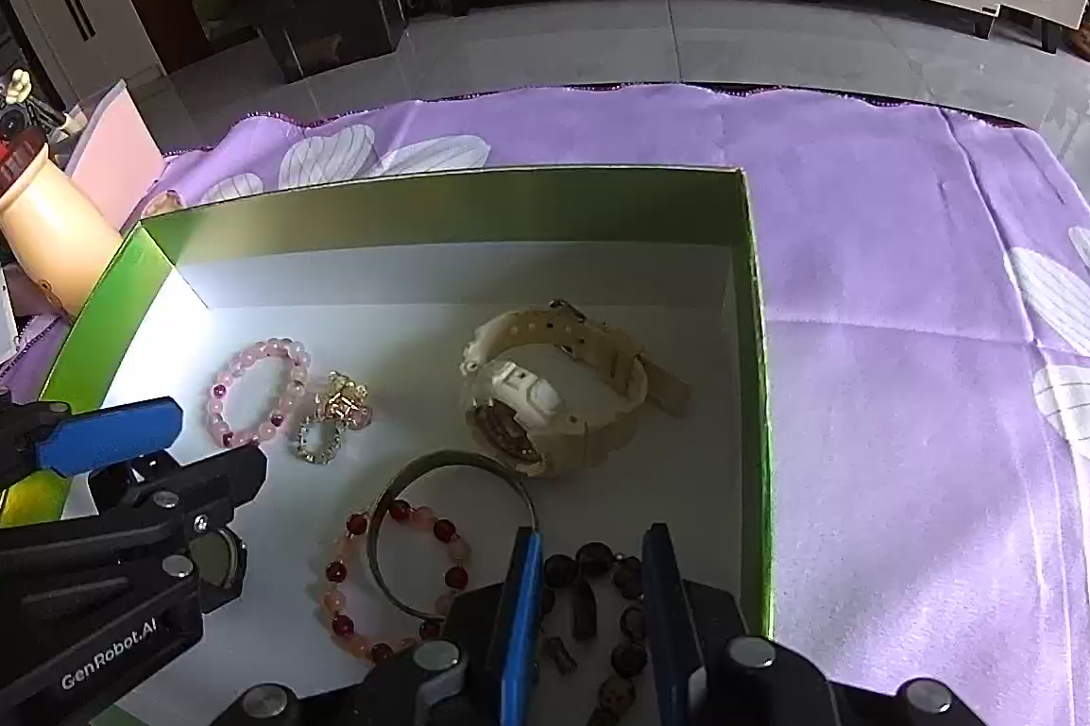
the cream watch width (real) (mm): 65
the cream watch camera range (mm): 176
